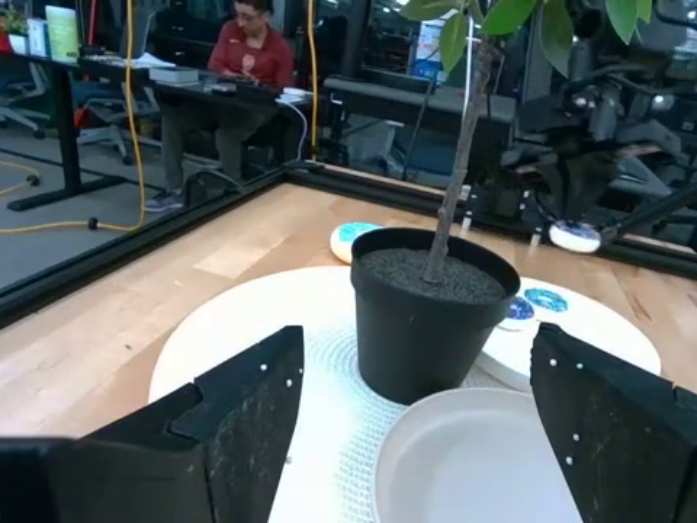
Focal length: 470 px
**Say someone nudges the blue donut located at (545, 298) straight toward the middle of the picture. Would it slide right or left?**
left

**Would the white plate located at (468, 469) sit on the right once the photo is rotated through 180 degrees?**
no

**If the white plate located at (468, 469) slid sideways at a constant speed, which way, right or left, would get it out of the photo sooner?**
right

